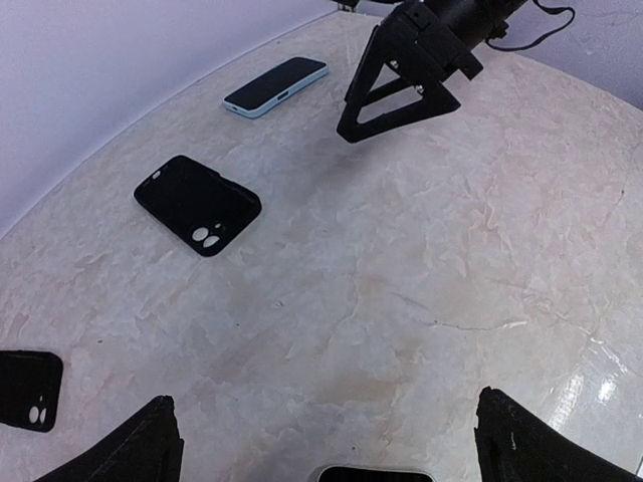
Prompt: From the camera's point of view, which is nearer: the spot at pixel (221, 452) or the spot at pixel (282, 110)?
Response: The spot at pixel (221, 452)

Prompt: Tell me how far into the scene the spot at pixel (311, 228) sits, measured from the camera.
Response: ~11.9 in

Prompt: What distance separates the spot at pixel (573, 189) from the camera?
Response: ~11.5 in

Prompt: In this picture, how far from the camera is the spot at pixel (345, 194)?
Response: ~12.7 in

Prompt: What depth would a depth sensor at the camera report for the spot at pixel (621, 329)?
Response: ~8.0 in

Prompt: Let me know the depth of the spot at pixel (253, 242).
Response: ~11.9 in

